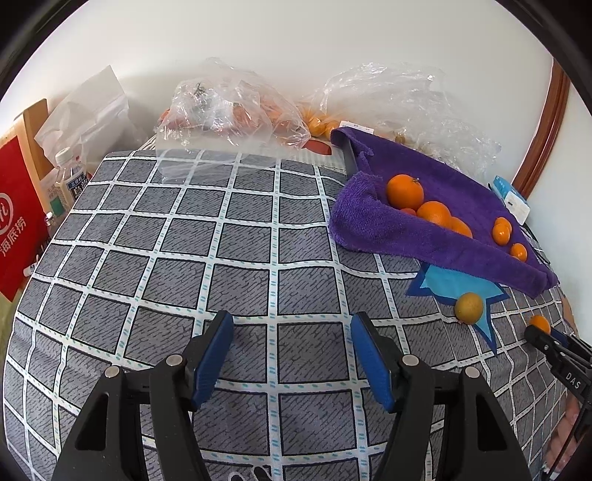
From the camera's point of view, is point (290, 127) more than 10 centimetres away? Yes
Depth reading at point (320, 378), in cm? Estimated at 10.4 centimetres.
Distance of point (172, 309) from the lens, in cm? 11.4 centimetres.
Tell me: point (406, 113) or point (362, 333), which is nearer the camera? Point (362, 333).
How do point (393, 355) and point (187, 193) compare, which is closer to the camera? The closer one is point (393, 355).
